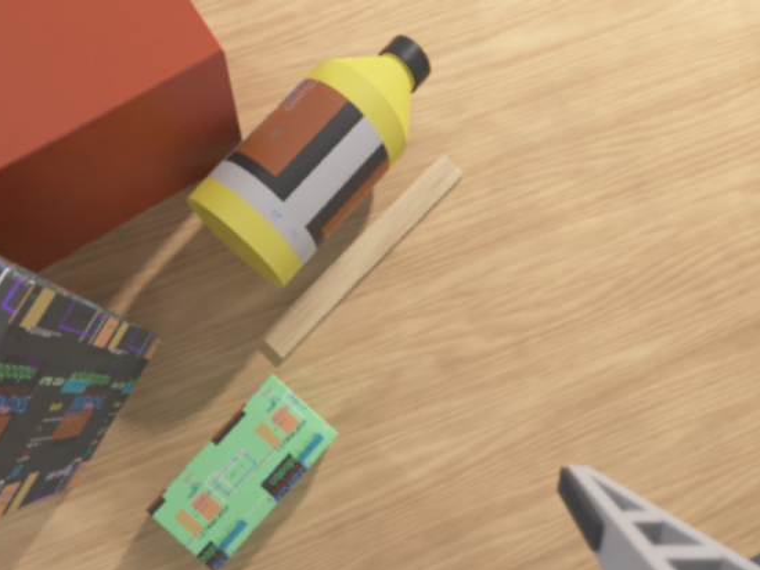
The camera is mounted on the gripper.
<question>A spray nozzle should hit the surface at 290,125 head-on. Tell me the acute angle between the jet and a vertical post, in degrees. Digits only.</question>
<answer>24</answer>
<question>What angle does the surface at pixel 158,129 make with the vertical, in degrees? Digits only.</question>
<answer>0</answer>
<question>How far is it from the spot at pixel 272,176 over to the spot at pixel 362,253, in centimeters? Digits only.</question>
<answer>9</answer>
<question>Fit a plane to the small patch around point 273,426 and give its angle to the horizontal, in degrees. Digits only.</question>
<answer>0</answer>
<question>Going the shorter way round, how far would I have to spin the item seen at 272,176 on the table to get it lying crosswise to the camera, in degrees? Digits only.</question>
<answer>50</answer>
